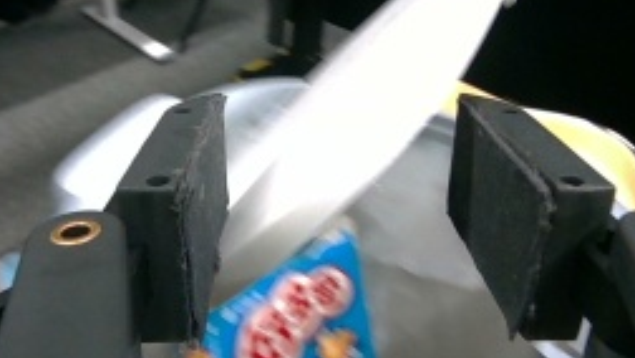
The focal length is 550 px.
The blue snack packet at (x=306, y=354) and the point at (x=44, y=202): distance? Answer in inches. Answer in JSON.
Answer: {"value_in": 53.1}
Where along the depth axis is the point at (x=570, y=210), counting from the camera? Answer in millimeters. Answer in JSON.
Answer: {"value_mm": 78}
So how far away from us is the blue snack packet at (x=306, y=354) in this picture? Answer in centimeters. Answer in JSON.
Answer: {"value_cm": 28.6}
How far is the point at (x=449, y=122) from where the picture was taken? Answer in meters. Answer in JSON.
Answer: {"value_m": 0.252}
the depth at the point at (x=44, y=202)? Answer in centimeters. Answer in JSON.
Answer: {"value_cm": 142.8}
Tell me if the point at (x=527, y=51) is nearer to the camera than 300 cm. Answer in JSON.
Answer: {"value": true}
